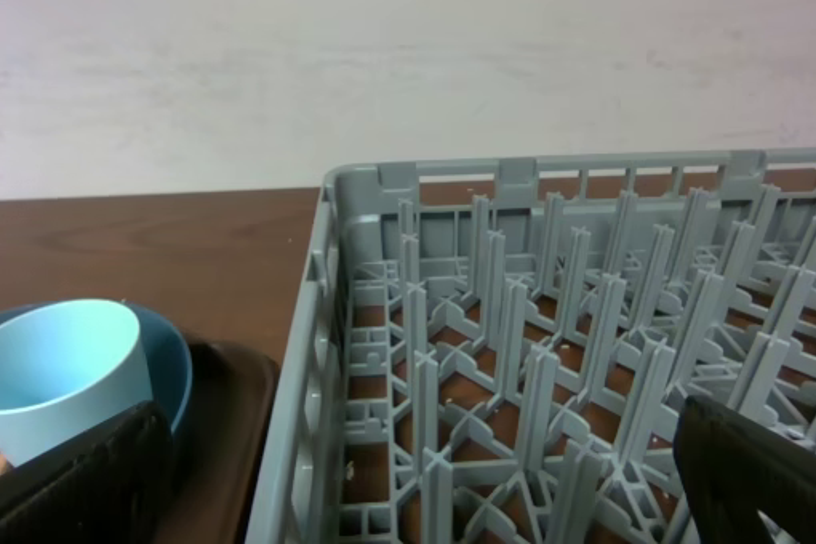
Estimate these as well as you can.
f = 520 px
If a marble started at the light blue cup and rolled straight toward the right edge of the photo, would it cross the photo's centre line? yes
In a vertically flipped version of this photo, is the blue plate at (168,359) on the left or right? left
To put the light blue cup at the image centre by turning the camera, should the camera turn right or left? left
